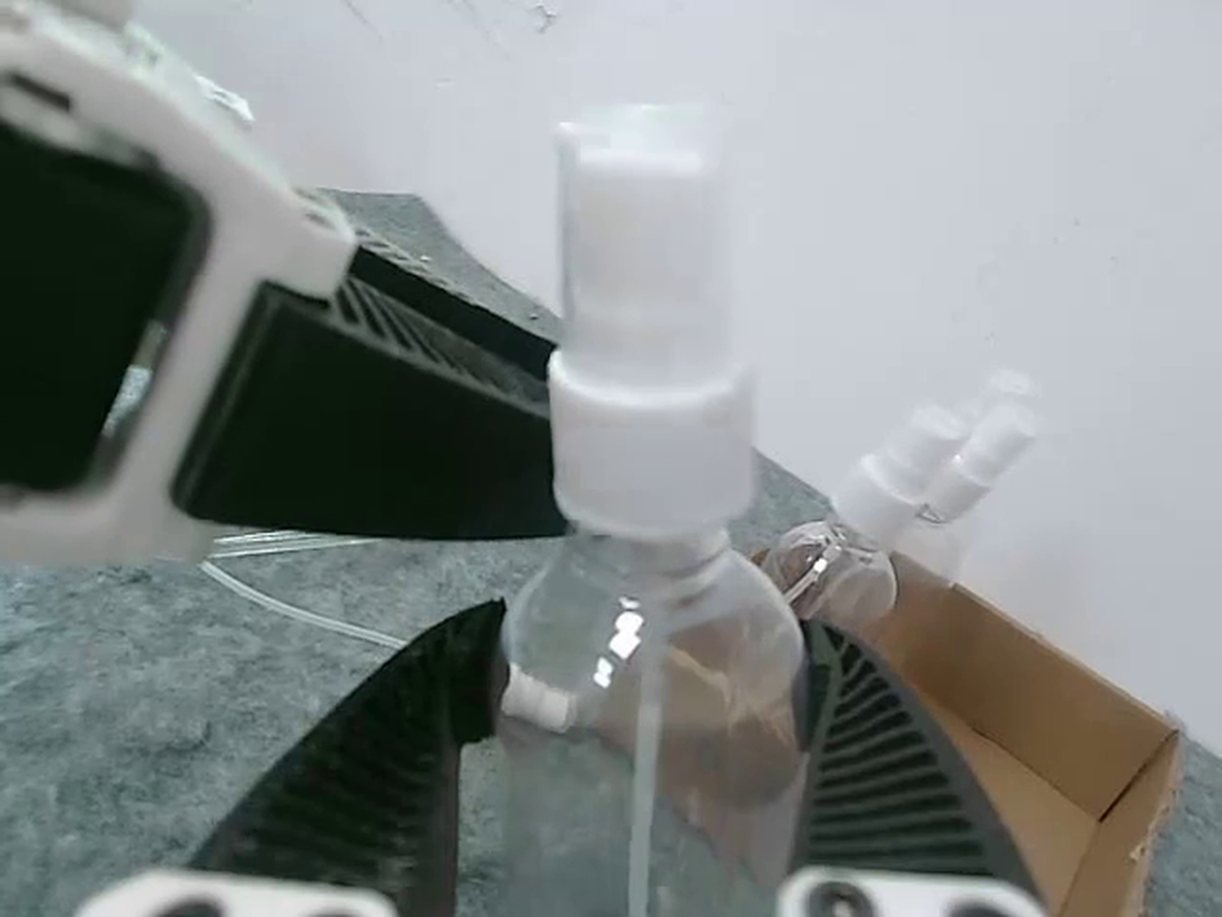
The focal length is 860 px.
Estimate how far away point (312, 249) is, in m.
0.080
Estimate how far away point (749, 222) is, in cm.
55.1
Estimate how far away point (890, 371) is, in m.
0.507
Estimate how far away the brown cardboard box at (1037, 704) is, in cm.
32.5
